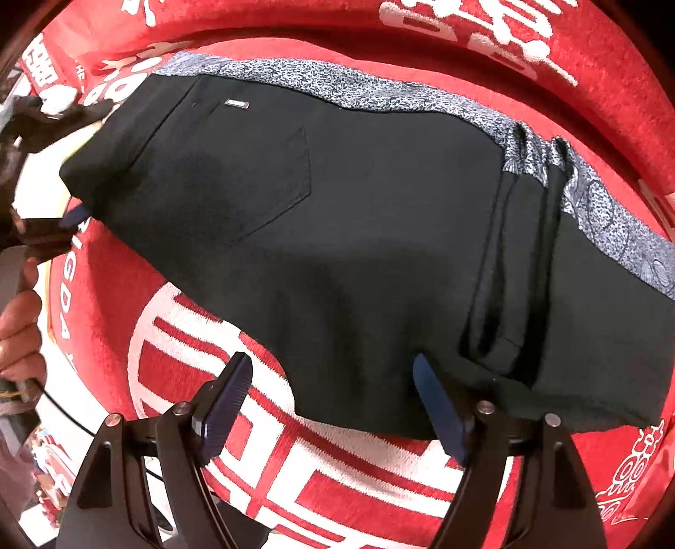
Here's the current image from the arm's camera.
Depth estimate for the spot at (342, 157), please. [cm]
Around 14.4 cm.
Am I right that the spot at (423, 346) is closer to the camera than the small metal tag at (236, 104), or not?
yes
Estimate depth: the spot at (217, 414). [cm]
7.4 cm from the camera.
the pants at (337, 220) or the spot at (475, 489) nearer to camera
Going with the spot at (475, 489).
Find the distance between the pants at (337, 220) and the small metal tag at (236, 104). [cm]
roughly 13.0 cm
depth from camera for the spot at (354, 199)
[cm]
Maybe 13.9 cm.
